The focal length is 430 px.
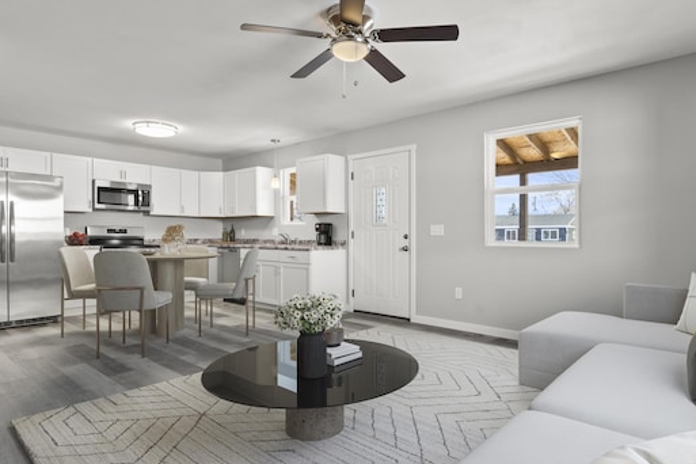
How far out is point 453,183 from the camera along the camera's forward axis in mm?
4653

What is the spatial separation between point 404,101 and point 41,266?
14.9 ft

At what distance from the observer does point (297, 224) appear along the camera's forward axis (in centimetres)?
653

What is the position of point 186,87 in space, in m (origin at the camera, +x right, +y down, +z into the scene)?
(-1.51, -1.35, 4.09)

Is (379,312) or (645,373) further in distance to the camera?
(379,312)

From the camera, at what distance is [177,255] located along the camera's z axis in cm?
427

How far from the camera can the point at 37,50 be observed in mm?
3300

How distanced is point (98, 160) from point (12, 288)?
6.76 feet

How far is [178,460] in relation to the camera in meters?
2.01

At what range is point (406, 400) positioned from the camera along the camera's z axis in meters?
2.67

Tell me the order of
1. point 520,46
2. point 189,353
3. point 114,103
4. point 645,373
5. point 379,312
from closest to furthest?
point 645,373
point 520,46
point 189,353
point 114,103
point 379,312

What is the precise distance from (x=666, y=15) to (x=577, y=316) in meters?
2.07

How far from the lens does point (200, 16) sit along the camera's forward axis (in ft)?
9.16

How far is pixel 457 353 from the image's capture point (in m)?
3.70

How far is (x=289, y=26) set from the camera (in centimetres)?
292

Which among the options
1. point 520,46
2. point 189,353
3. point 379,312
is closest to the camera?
point 520,46

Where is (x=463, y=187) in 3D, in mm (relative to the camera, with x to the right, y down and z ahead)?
(1235, -468, 4576)

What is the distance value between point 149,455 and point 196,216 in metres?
5.64

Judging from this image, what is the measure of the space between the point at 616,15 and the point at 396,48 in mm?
1422

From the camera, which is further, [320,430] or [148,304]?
[148,304]

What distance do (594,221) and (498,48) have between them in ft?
5.63

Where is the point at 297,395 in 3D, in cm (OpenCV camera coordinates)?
(-22, 73, 190)
